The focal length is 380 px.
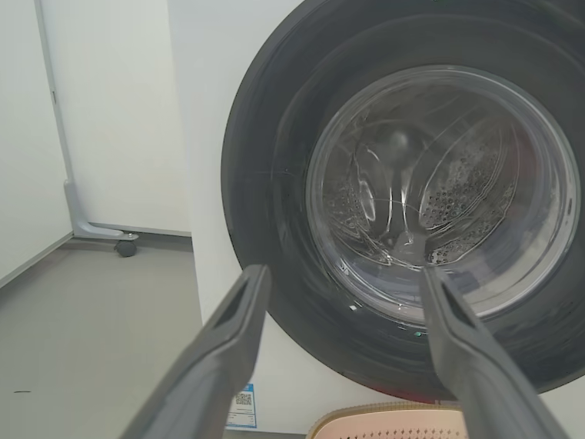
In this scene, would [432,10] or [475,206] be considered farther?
[475,206]

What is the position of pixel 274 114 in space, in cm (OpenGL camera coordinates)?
(-1.8, 10.8, -39.4)

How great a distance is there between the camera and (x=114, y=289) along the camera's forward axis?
1045 mm

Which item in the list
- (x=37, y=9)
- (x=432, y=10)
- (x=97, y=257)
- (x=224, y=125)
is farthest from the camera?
(x=97, y=257)

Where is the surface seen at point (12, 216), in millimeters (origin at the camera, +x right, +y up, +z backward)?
(-615, 7, -915)

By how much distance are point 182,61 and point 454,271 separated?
0.407 m

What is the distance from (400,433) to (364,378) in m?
0.149

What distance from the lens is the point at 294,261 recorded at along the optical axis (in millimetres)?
465

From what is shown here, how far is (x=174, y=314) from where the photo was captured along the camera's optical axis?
95.0 cm

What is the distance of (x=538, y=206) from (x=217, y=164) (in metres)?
0.367

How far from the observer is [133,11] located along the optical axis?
84.1cm

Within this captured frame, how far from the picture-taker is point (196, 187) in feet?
1.528

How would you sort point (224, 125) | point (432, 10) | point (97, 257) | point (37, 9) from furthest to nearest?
point (97, 257) > point (37, 9) > point (224, 125) > point (432, 10)

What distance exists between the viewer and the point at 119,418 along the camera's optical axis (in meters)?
0.675

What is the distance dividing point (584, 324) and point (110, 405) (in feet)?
2.443

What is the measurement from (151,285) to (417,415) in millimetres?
782

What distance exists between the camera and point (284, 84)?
37.7cm

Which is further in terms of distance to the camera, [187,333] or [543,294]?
[187,333]

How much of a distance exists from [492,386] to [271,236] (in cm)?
39.4

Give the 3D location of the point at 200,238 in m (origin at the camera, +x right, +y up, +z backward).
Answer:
(-0.112, -0.025, -0.491)

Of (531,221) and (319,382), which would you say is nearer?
(531,221)

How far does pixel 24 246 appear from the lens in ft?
3.150

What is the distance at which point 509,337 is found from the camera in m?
0.401
